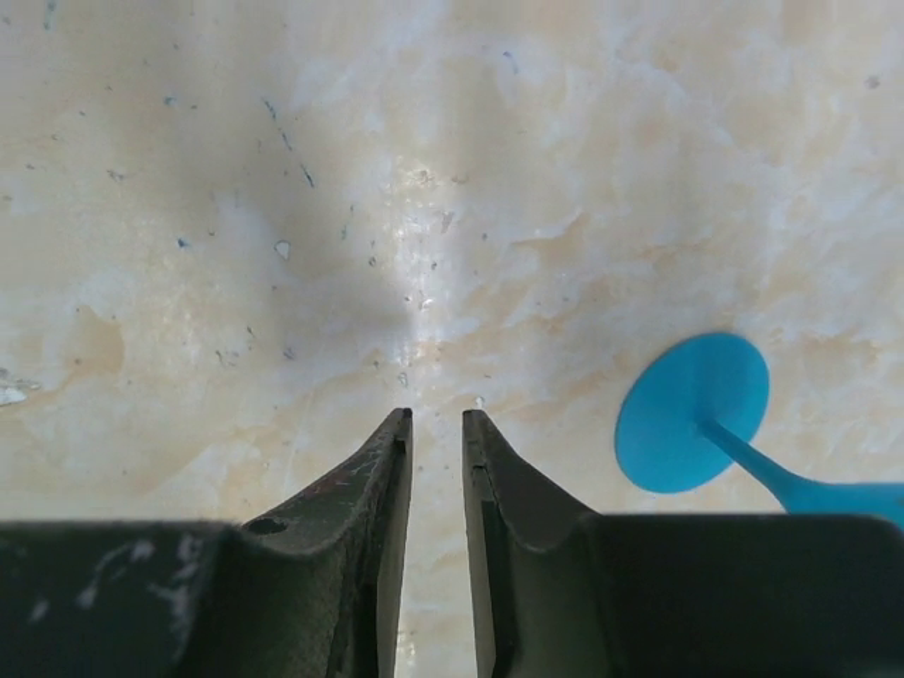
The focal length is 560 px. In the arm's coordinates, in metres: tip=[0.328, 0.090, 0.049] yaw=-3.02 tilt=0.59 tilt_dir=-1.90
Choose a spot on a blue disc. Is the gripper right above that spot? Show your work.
Blue disc: pixel (714, 375)
Spot straight below the gripper: (407, 368)
Offset right in the picture ≈ 0.125 m
Offset up in the picture ≈ -0.016 m
Picture right, in the arm's axes = (cos(yaw), sin(yaw)) = (cos(-3.02), sin(-3.02)) = (-0.993, -0.121)
Picture up, in the arm's axes = (-sin(yaw), cos(yaw)) = (0.121, -0.993)
Move = offset right × picture right + offset up × picture up = 0.125 × (-0.993, -0.121) + (-0.016) × (0.121, -0.993) = (-0.126, 0.001) m
New position = tip + move = (0.328, 0.090) + (-0.126, 0.001) = (0.202, 0.091) m
Distance to move = √((-0.126)² + 0.001²) = 0.126 m
Lined up (within 0.02 m)? 0.126 ≥ 0.02, so no
